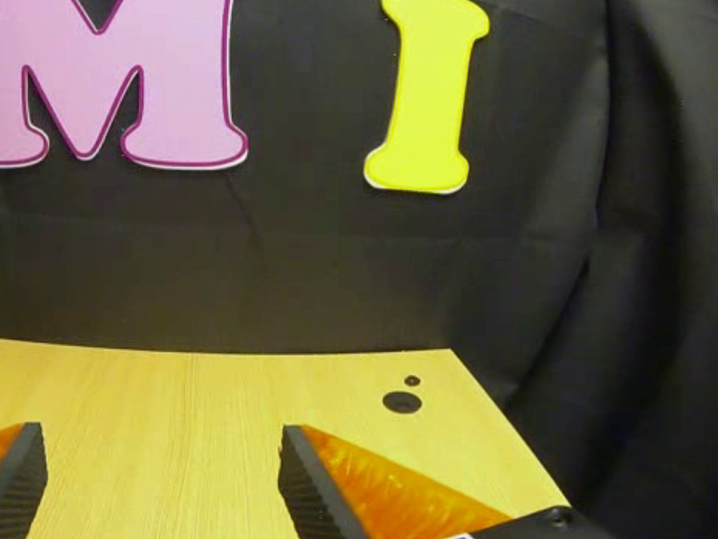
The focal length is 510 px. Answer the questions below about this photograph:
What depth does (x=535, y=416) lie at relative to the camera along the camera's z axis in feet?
3.472

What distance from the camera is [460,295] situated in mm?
860

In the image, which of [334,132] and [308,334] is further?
[308,334]

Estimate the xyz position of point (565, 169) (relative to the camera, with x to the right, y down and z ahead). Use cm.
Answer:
(39.2, -18.4, 82.7)

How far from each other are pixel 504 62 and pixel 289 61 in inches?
13.79

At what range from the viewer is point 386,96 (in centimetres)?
63.0

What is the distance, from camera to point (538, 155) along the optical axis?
78.7cm

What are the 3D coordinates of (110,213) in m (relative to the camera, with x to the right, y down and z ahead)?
(-0.312, -0.080, 0.565)

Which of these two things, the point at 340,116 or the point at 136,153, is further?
the point at 340,116

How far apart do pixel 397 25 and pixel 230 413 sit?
62.3cm

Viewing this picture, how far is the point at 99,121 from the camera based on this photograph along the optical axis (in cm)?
49.8

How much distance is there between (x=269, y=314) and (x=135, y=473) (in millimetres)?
341

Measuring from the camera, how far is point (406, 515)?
0.105 meters

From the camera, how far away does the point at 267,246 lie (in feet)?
2.208

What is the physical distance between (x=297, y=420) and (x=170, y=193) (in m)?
0.382

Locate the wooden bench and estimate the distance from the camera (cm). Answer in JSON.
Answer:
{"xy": [156, 410], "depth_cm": 58.8}

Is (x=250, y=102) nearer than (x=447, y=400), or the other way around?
(x=250, y=102)

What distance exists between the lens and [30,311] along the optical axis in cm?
60.2
